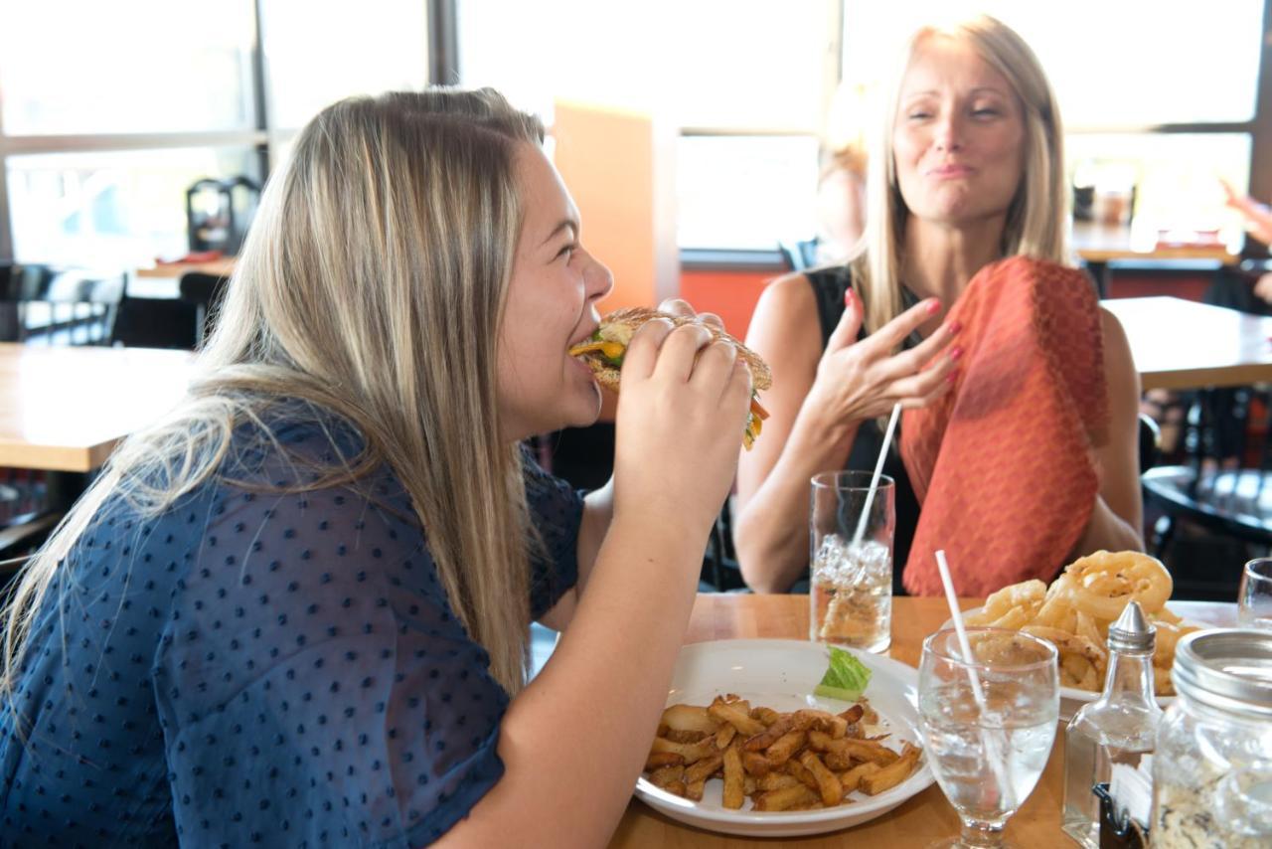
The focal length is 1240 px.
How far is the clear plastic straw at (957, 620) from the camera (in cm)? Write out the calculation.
Edge pixels: (942, 550), (1008, 807)
Actual size ~ 20.0 cm
Size in the image = sqrt((1008 - 942)**2 + (807 - 550)**2) = 265 px
Distance = focal length * actual size / size in the image = 1240 * 20.0 / 265 = 93.6 cm
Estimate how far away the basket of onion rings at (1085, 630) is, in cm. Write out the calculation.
Edge pixels: (965, 619), (1199, 628)
Actual size ~ 23.9 cm
Size in the image = sqrt((1199 - 965)**2 + (628 - 619)**2) = 234 px
Distance = focal length * actual size / size in the image = 1240 * 23.9 / 234 = 126.6 cm
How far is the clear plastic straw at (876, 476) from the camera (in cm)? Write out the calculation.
Edge pixels: (899, 404), (855, 548)
Actual size ~ 17.6 cm
Size in the image = sqrt((899 - 855)**2 + (548 - 404)**2) = 151 px
Distance = focal length * actual size / size in the image = 1240 * 17.6 / 151 = 144.5 cm
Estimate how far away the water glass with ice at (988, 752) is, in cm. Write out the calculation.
Edge pixels: (988, 628), (988, 848)
Actual size ~ 16.9 cm
Size in the image = 848 - 628 = 220 px
Distance = focal length * actual size / size in the image = 1240 * 16.9 / 220 = 95.3 cm
